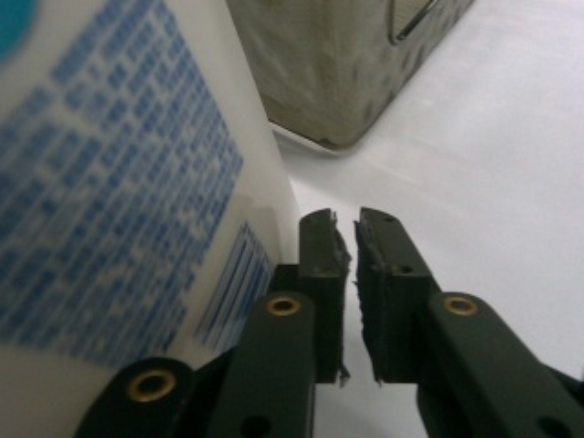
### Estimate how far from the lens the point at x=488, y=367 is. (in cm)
5.4

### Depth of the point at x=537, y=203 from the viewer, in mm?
144

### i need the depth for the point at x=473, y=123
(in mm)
168

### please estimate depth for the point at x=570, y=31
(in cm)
18.5

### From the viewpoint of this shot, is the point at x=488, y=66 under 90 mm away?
no

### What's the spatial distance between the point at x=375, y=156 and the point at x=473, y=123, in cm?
4.6

